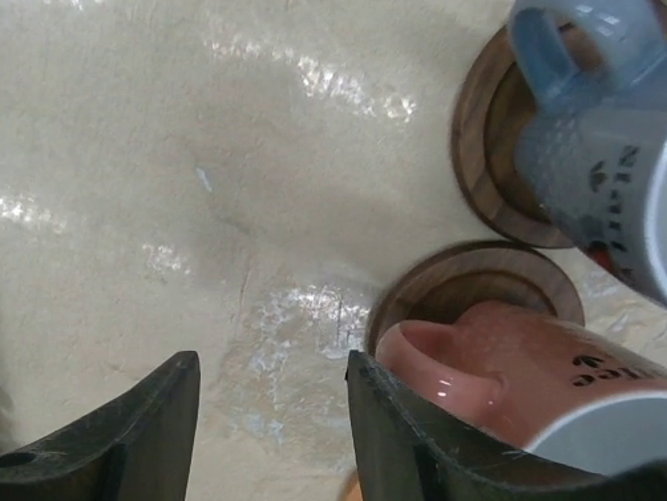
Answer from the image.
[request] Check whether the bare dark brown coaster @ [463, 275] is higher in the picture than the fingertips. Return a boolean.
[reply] True.
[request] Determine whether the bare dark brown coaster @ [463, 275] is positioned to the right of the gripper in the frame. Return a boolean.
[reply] true
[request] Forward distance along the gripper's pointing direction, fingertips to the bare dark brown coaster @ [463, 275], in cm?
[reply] Roughly 5.6 cm.
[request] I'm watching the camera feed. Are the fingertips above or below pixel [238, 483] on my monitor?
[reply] Above.
